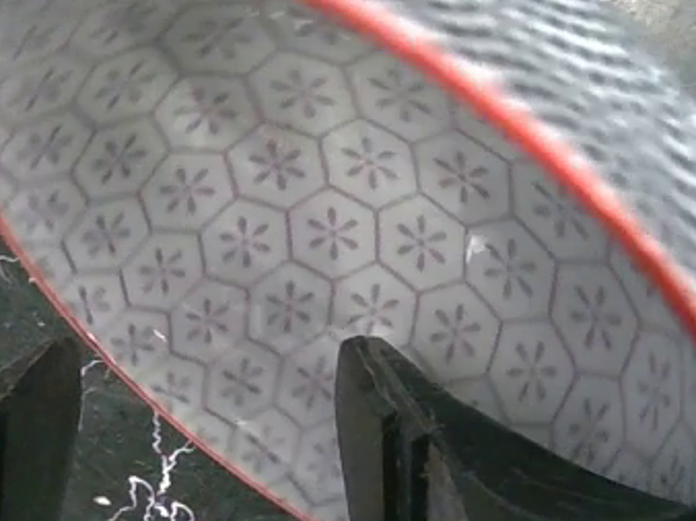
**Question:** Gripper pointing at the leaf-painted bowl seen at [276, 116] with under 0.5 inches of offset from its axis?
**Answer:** No.

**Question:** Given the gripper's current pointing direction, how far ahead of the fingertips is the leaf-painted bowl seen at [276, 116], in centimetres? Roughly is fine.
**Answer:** It's 3 centimetres.

